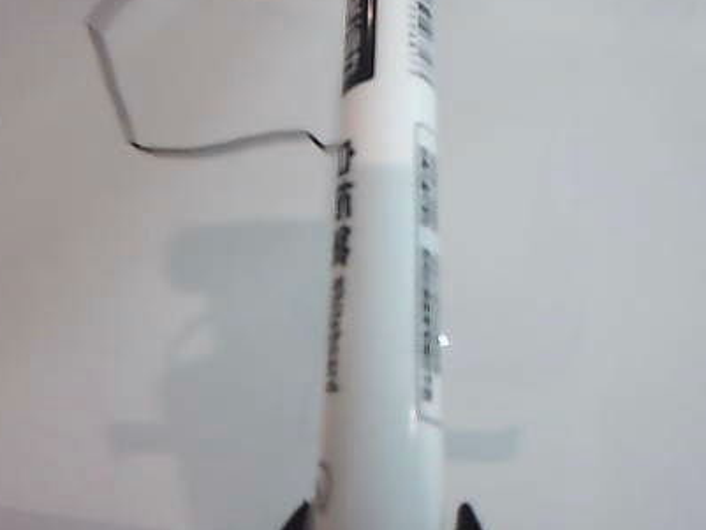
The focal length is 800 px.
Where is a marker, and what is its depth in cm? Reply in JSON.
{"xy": [375, 520], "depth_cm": 8.8}
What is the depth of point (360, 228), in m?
0.108
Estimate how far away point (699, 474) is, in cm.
44.2
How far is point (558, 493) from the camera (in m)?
0.438
